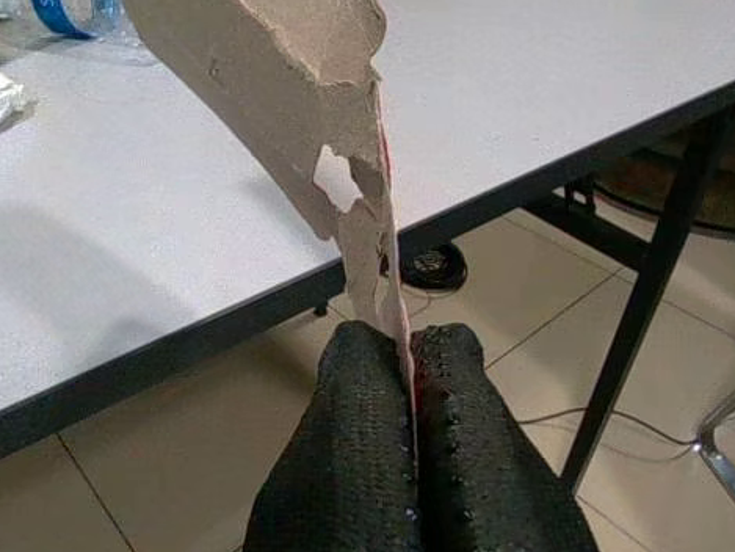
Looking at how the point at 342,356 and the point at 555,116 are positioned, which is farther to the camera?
the point at 555,116

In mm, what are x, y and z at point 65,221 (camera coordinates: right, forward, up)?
(-114, 238, 20)

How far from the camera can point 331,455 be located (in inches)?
2.49

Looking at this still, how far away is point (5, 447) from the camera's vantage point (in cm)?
17.2

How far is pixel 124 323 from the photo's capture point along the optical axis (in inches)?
7.67

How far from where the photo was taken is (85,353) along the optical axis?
0.184 meters

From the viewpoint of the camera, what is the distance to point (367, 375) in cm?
7.7

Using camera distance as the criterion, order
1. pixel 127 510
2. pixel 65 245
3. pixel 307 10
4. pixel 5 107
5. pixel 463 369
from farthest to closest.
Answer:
pixel 127 510 → pixel 5 107 → pixel 65 245 → pixel 307 10 → pixel 463 369

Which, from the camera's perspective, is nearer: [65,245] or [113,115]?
[65,245]

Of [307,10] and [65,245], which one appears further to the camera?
[65,245]

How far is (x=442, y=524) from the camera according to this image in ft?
0.199

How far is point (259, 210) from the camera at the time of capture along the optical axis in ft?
0.807

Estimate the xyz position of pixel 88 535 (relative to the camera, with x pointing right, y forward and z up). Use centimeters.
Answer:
(-40.0, 88.7, -37.3)

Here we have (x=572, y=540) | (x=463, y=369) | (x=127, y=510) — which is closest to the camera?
(x=572, y=540)

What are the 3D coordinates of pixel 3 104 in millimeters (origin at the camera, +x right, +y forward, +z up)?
(-168, 293, 79)

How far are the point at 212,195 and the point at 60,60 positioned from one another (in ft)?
0.596

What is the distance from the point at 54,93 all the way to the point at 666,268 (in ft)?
1.802

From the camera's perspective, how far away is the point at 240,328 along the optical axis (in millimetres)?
209

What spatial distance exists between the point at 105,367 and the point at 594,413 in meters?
0.687

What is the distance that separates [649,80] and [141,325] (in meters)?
0.309

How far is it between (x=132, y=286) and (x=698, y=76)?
335mm

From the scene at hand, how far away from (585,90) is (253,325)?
23.9 centimetres

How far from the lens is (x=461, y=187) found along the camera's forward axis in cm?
26.5
